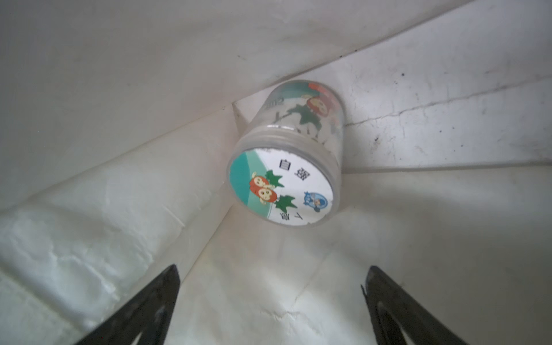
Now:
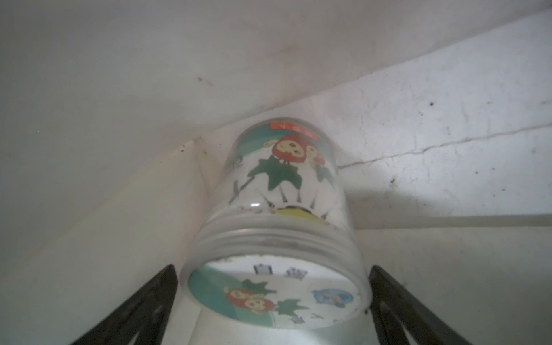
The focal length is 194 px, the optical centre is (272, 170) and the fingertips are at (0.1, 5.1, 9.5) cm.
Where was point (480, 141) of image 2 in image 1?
[442, 104]
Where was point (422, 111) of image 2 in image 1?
[396, 80]
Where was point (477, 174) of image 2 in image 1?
[441, 133]
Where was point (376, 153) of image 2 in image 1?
[363, 116]
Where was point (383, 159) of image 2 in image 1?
[369, 120]
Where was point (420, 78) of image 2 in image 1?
[392, 54]
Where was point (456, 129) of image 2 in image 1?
[423, 95]
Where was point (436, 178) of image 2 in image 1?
[410, 136]
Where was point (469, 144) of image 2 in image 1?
[434, 107]
